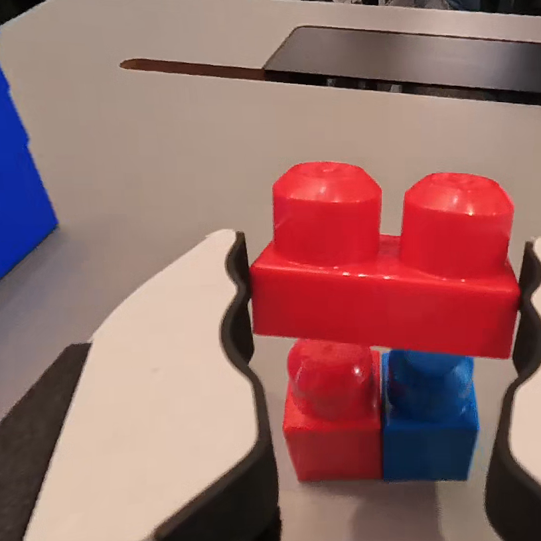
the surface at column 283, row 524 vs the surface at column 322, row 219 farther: The surface at column 283, row 524
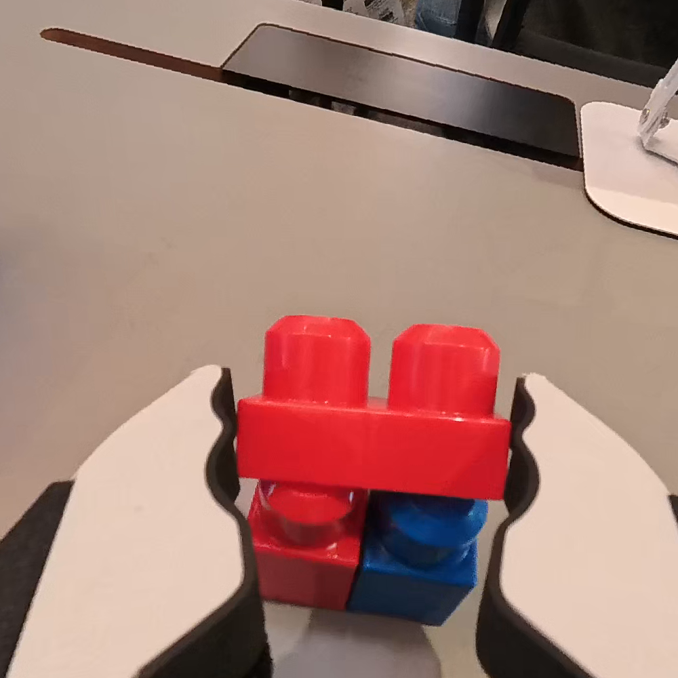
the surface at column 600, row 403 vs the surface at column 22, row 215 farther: The surface at column 22, row 215
